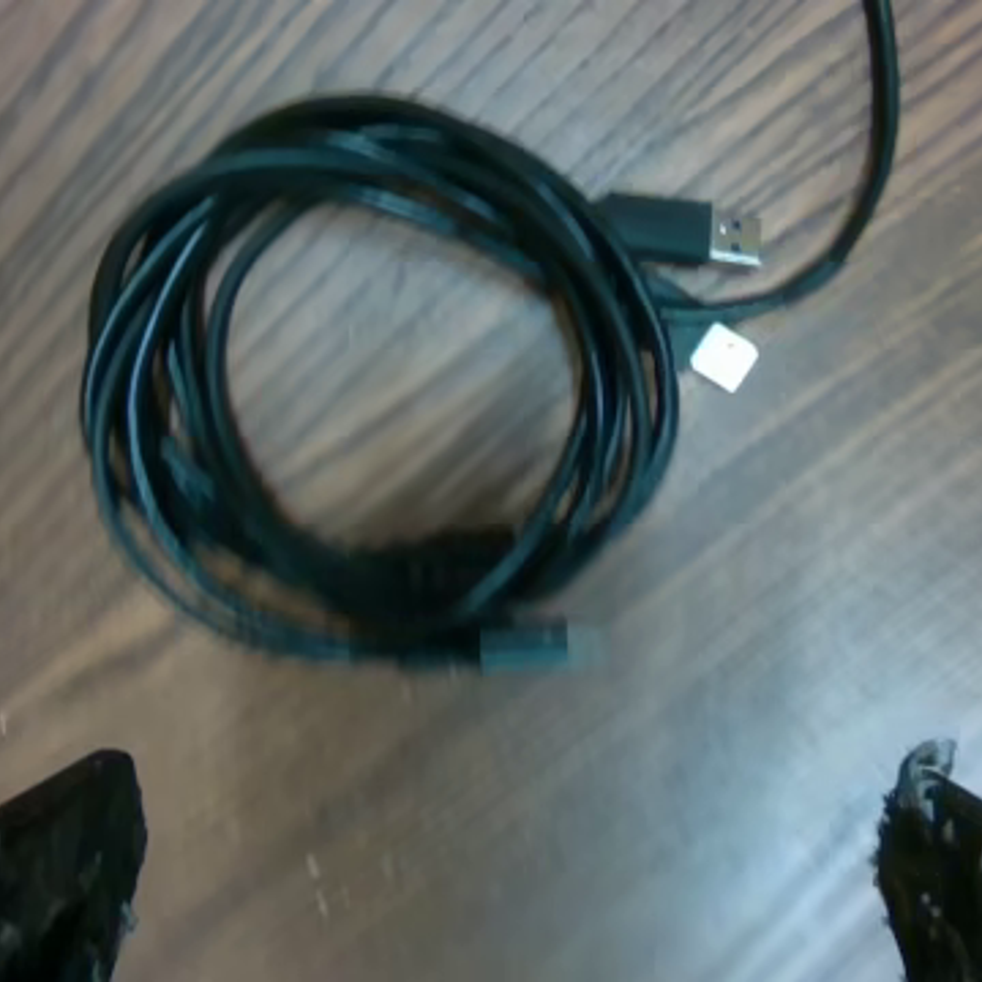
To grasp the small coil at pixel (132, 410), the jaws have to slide left.
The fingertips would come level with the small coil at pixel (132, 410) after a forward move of 121 millimeters.
